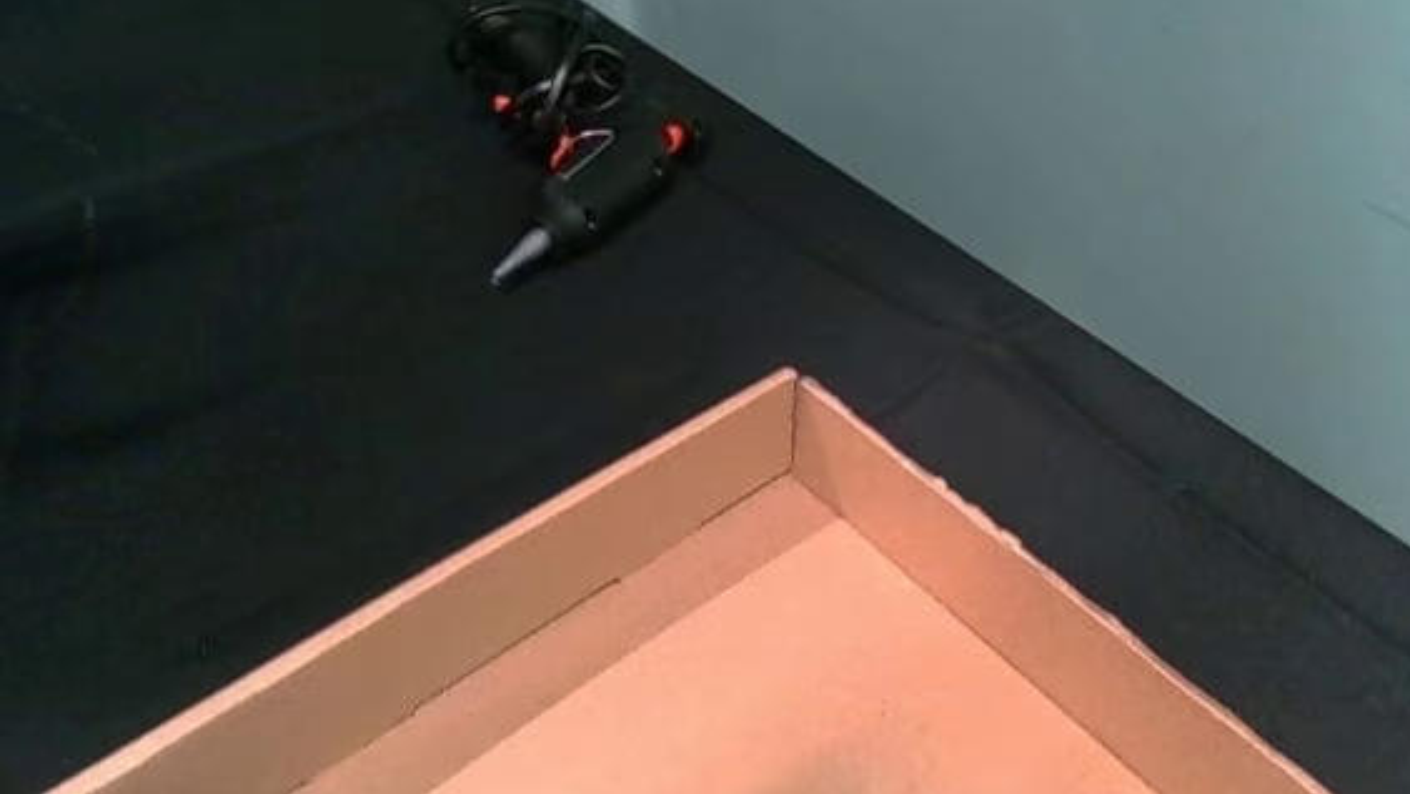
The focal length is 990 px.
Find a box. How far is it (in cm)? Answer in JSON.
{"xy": [760, 634], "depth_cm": 26.9}
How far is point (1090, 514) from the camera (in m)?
0.307
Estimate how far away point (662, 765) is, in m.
0.243
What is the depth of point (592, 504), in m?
0.250
